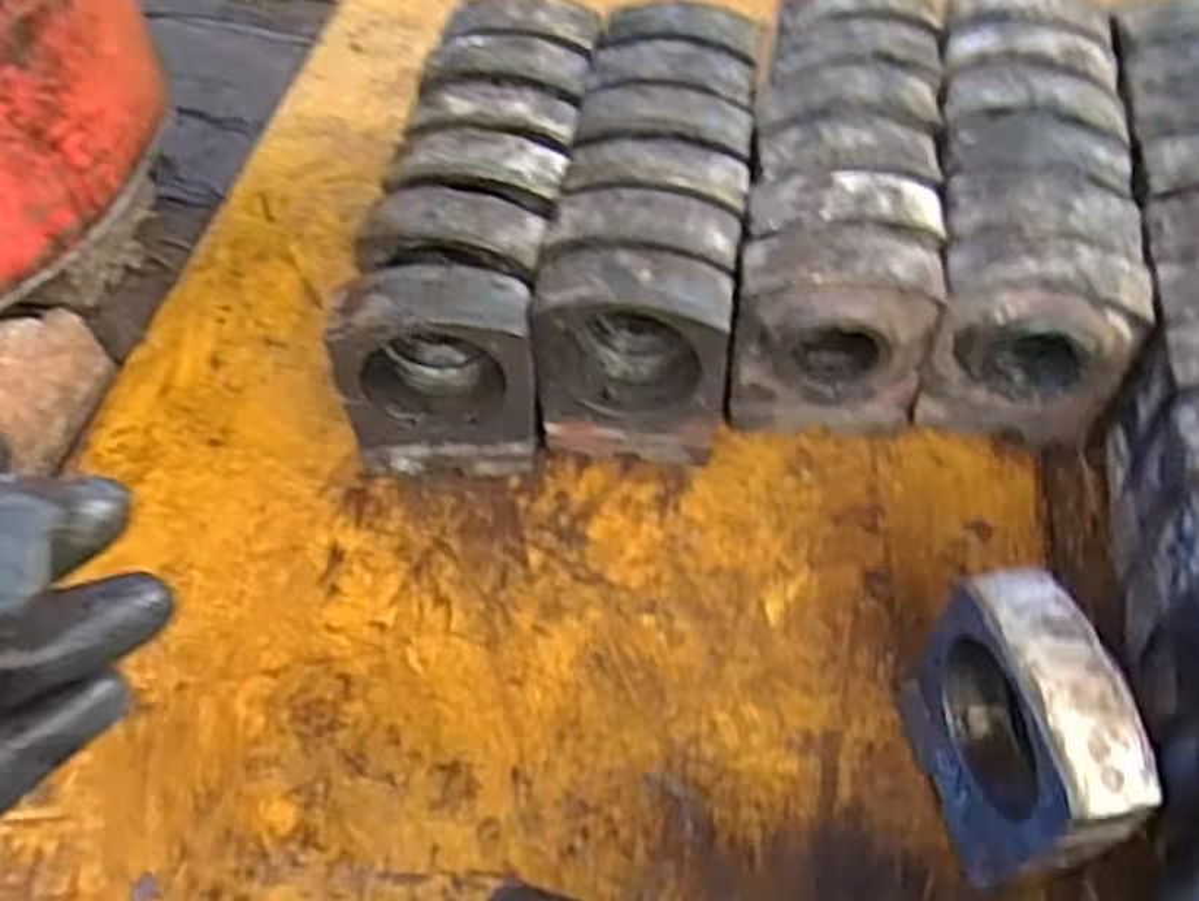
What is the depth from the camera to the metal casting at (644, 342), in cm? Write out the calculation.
Edge pixels: (642, 248), (644, 458)
Physical size parallel to the image plane ~ 17.8 cm
Size in the image = sqrt((644 - 642)**2 + (458 - 248)**2) = 210 px
Focal length ~ 1090 px
Depth = focal length * physical size / size in the image = 1090 * 17.8 / 210 = 92.4 cm
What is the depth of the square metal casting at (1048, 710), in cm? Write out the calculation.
Edge pixels: (964, 580), (1079, 863)
Physical size parallel to the image plane ~ 20.2 cm
Size in the image = sqrt((1079 - 964)**2 + (863 - 580)**2) = 305 px
Depth = focal length * physical size / size in the image = 1090 * 20.2 / 305 = 72.2 cm
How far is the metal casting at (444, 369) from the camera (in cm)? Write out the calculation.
Edge pixels: (428, 264), (428, 471)
Physical size parallel to the image plane ~ 17.3 cm
Size in the image = 471 - 264 = 207 px
Depth = focal length * physical size / size in the image = 1090 * 17.3 / 207 = 91.1 cm
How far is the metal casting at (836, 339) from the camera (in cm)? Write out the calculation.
Edge pixels: (737, 317), (939, 317)
Physical size parallel to the image plane ~ 18.2 cm
Size in the image = 939 - 737 = 202 px
Depth = focal length * physical size / size in the image = 1090 * 18.2 / 202 = 98.2 cm
